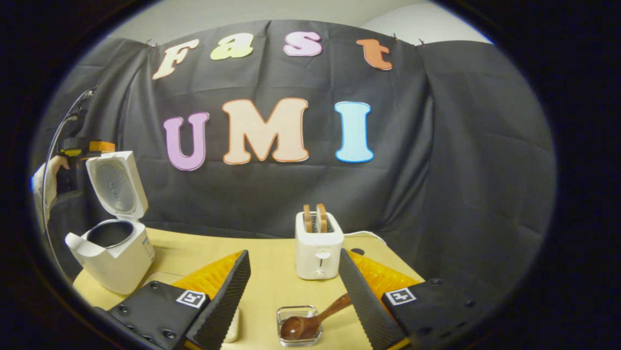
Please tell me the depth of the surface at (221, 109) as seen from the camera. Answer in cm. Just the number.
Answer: 62.7
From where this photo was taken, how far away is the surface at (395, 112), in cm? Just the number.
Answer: 72.4
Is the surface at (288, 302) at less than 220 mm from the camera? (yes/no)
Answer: No
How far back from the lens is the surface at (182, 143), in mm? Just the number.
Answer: 631
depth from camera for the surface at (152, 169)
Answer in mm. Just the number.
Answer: 606
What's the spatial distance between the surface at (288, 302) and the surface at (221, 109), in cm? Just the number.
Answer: 81.3
